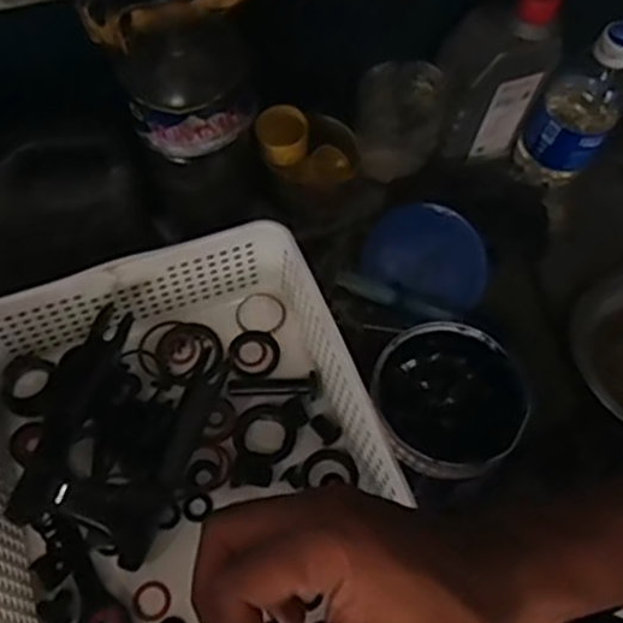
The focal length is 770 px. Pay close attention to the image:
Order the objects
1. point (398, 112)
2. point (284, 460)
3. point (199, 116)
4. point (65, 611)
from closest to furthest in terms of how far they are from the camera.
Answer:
point (199, 116) < point (65, 611) < point (284, 460) < point (398, 112)

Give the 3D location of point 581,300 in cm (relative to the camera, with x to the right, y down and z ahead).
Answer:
(22.7, -1.0, 65.5)

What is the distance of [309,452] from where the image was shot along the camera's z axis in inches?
21.55

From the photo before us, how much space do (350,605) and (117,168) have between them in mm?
321

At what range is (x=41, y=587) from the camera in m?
0.50

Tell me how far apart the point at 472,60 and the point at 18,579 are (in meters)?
0.48

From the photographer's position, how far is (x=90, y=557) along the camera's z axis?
51.2cm

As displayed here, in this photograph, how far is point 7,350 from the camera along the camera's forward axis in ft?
1.81

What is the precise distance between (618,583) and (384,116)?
46.3 centimetres

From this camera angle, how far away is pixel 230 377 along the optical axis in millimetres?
568

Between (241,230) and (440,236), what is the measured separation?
0.17 metres

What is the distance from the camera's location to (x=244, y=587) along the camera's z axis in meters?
0.29

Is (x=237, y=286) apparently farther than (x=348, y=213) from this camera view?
No

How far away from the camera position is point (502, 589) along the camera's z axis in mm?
311

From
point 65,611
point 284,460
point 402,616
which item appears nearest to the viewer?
point 402,616

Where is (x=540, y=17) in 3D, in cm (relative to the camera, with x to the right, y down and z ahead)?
(16.7, -21.4, 56.0)

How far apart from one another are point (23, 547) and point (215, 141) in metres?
0.29

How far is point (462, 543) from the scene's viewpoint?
0.32 meters

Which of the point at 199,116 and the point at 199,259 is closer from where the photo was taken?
the point at 199,116

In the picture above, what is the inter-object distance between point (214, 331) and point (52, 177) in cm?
18.5

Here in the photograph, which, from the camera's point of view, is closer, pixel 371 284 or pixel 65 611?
pixel 65 611

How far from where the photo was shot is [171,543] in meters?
0.52

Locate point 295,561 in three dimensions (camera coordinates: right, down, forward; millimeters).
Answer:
(-6, 94, 290)
